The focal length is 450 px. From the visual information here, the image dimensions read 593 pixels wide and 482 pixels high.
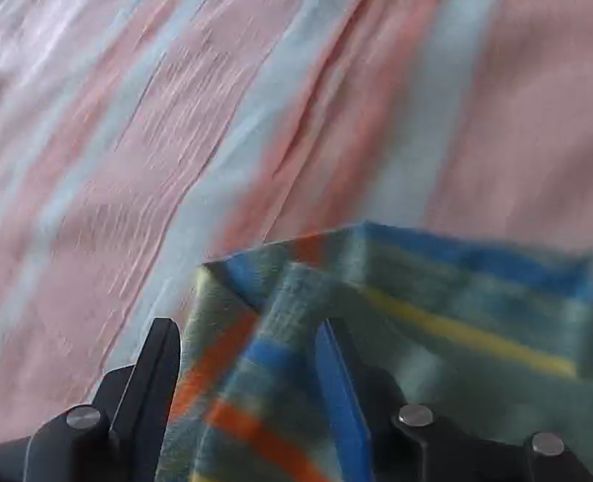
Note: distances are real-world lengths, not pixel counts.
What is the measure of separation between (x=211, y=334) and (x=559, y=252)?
121mm

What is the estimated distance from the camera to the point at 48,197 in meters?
0.23

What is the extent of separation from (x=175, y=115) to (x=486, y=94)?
5.80 inches

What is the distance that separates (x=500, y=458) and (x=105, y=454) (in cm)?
7.3

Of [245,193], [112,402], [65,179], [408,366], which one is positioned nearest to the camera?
[112,402]

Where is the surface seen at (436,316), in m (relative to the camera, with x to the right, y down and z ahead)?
(0.044, 0.024, 0.134)

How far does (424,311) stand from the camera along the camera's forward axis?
0.14 meters

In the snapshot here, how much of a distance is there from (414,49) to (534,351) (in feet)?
0.42

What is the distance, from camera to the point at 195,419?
14.7cm

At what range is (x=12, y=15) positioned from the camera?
435 mm

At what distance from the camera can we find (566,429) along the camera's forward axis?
105 mm

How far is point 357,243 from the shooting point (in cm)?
15.0

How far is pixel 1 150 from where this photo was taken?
0.29 m

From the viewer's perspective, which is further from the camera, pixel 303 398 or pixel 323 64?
pixel 323 64

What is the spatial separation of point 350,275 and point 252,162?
66 millimetres

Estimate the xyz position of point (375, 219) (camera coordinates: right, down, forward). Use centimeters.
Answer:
(2.7, -0.7, 15.3)

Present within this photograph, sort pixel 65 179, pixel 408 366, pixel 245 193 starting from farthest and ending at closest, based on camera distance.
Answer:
pixel 65 179 > pixel 245 193 > pixel 408 366

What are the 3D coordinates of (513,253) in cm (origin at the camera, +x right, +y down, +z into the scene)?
(6.9, 0.5, 13.1)

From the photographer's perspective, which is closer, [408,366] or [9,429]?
[408,366]

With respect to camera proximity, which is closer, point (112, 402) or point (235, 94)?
point (112, 402)

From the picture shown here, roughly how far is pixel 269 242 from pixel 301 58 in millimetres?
89

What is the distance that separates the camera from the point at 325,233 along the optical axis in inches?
6.20

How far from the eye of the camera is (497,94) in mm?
153
